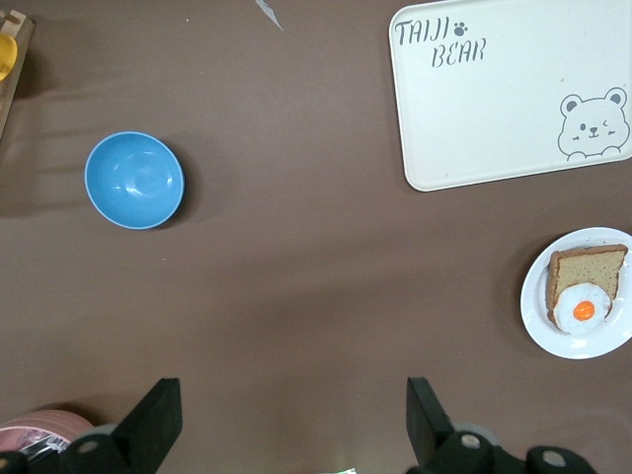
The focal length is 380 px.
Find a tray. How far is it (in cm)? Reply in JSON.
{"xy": [513, 91], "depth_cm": 57.3}
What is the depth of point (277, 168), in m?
0.58
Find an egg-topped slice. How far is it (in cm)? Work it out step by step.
Location: (588, 288)
Opposite edges: (556, 323), (605, 291)
Size in the image = √((605 − 556)² + (323 − 291)²) = 59 px
Real size ≈ 8.9 cm
Depth = focal length × real size ÷ size in the image = 380 × 8.9 ÷ 59 = 57.3 cm
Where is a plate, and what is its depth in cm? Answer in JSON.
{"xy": [538, 320], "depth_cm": 62.9}
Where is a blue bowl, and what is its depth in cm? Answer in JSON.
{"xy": [133, 180], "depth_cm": 56.7}
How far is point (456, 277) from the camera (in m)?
0.63
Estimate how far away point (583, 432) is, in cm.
69.2
